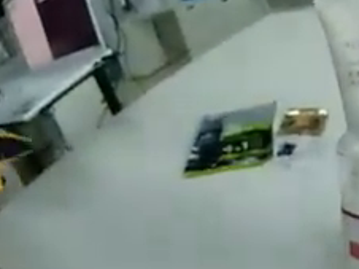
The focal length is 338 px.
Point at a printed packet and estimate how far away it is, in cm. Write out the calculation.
Position in the image: (231, 139)
Edges: (189, 148), (274, 132)
Apparent span = √((274 - 189)² + (148 - 132)²) = 86 px
Real span ≈ 11.8 cm
Distance from the camera = focal length · real span / apparent span = 338 · 11.8 / 86 = 46.4 cm
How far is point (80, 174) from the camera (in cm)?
53.3
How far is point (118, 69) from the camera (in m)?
4.025
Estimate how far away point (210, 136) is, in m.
0.484
